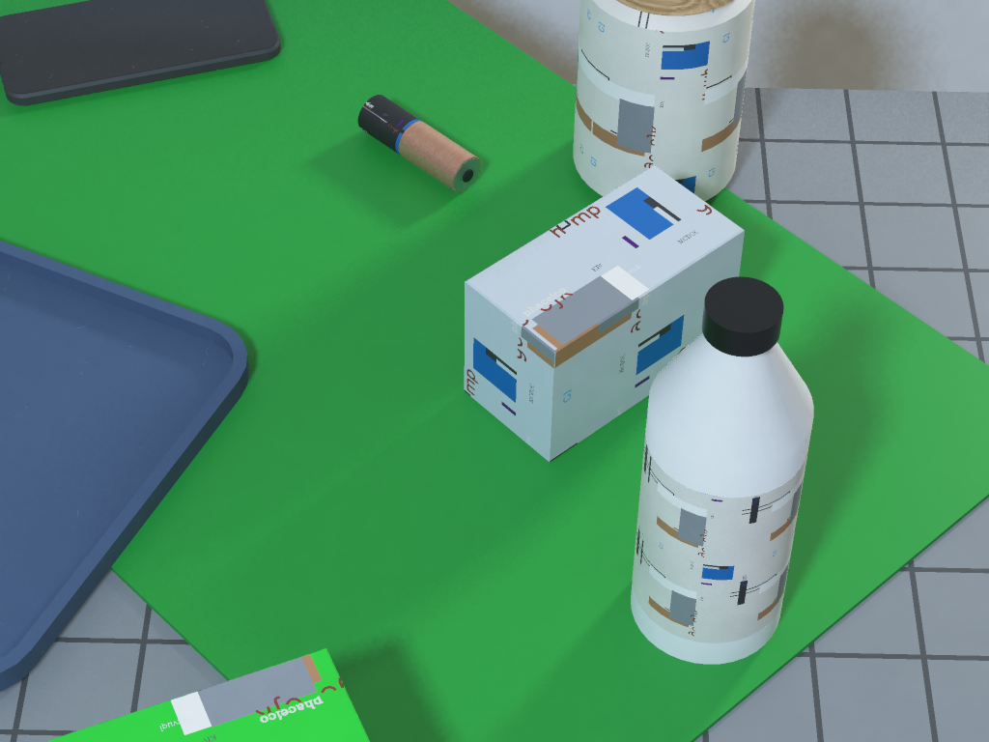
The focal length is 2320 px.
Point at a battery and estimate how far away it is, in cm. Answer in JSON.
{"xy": [419, 143], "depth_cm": 118.8}
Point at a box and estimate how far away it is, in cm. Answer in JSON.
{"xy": [594, 310], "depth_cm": 102.9}
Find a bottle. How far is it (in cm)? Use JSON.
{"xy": [721, 482], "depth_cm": 90.2}
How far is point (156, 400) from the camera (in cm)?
108.4
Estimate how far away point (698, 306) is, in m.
1.078
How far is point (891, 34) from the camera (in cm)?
166.4
